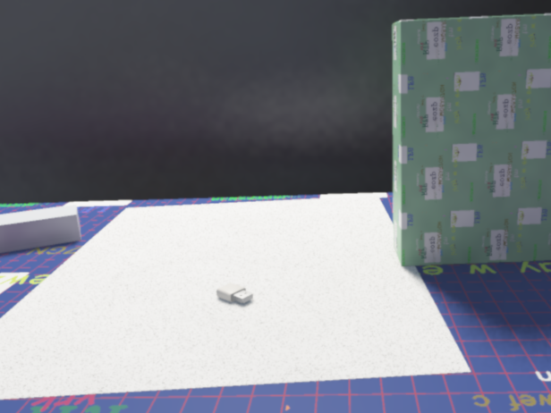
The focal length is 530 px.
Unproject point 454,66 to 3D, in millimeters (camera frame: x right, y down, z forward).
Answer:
(154, -121, 446)

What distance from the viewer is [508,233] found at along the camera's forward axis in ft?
1.582

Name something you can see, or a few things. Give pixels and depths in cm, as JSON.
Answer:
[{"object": "USB stick", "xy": [233, 293], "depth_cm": 45.5}, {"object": "box", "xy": [489, 137], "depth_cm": 45.9}, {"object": "block", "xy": [11, 231], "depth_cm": 62.3}]

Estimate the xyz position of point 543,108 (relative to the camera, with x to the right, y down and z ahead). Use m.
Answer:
(0.236, -0.086, 0.448)

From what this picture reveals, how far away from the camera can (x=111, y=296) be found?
0.487 metres

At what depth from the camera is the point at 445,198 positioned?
0.478m

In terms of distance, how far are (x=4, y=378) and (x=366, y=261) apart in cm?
31.2

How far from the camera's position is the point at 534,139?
0.456 meters

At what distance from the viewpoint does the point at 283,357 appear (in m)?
0.367

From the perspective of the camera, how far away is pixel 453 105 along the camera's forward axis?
45.4 cm

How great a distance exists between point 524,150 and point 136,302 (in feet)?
1.206

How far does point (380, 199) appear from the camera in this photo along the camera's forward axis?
0.732 m

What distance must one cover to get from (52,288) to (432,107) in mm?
385

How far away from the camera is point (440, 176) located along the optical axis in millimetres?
473

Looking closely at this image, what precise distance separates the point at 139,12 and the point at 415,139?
2.417 ft

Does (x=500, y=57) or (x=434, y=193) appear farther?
(x=434, y=193)

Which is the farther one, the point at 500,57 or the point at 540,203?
the point at 540,203
